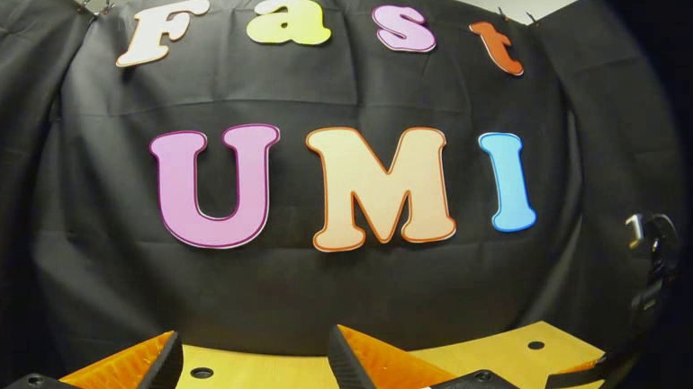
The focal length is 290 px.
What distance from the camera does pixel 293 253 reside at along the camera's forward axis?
0.601 meters

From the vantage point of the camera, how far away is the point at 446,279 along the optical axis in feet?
2.149

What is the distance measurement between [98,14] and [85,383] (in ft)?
4.042

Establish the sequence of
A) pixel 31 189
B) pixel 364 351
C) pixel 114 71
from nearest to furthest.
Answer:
1. pixel 364 351
2. pixel 31 189
3. pixel 114 71

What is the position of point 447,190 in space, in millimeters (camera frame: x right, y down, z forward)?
(248, -12, 670)

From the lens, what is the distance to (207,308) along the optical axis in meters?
0.566

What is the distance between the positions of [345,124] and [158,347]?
615mm

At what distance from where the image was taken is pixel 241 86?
0.612 meters

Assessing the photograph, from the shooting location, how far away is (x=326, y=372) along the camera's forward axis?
1.761ft

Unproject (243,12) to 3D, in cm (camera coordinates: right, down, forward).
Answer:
(-24.3, -61.5, 64.6)

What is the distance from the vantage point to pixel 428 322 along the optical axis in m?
0.647

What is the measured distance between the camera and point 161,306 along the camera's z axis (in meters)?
0.546

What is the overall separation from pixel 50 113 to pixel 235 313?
2.729ft

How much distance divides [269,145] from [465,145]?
48.8cm

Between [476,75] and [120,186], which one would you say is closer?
[120,186]

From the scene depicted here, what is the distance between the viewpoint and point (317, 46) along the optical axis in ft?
2.170

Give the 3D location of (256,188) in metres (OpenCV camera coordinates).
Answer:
(-0.189, -0.016, 0.589)

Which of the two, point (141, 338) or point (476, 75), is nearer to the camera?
point (141, 338)

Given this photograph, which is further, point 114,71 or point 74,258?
point 114,71

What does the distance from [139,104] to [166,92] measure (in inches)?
3.37

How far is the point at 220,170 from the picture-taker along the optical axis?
22.94 inches

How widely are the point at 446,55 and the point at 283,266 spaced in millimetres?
789

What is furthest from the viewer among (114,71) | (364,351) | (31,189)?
(114,71)
